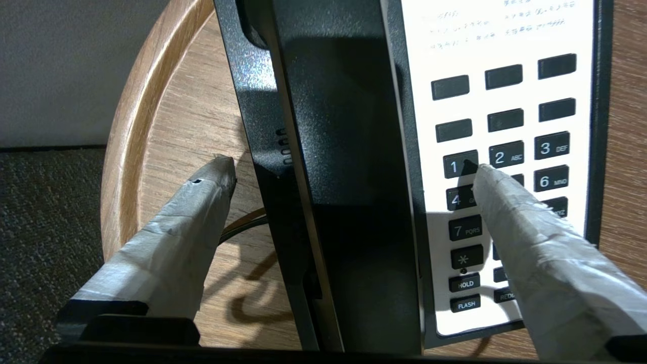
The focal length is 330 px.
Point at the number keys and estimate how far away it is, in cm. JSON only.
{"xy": [505, 156], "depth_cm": 13.8}
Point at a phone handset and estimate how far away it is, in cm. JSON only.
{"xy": [349, 151], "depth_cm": 10.3}
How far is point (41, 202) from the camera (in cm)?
39.1
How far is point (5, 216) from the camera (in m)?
0.341
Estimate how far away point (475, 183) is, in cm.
13.4
